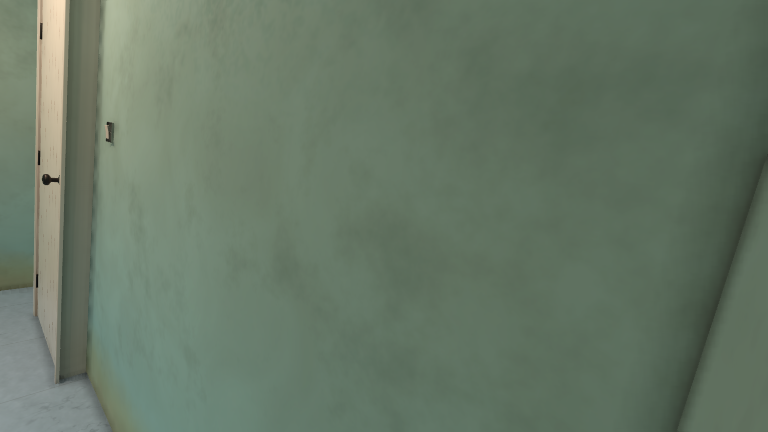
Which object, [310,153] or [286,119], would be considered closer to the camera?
[310,153]

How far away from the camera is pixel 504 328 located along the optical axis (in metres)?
0.39

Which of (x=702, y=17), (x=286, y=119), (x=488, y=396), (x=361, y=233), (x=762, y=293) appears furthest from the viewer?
(x=286, y=119)

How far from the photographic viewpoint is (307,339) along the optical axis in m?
0.61

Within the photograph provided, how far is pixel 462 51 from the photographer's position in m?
0.41

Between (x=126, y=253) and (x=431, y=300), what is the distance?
1.38 meters

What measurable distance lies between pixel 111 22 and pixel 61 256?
3.610 ft

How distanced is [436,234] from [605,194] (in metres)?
0.19

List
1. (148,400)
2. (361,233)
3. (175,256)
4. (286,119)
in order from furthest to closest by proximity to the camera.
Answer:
(148,400) > (175,256) > (286,119) > (361,233)

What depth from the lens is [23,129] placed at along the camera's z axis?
7.578 ft

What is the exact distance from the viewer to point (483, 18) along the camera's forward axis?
0.40 m

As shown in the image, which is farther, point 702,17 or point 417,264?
point 417,264

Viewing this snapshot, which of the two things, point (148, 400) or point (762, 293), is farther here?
point (148, 400)

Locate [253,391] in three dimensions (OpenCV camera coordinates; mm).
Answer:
(-290, 390, 726)

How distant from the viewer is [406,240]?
470mm

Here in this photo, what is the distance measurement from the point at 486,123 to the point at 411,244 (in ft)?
0.62

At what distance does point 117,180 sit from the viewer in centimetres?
136.4

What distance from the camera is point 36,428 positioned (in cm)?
140.2

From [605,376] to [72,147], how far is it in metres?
2.12

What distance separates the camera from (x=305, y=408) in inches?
24.19

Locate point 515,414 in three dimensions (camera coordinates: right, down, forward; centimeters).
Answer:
(15.2, 23.0, 37.8)

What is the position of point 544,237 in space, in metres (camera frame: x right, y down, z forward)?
(0.176, 0.024, 0.357)

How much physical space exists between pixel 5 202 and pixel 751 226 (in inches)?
142.49
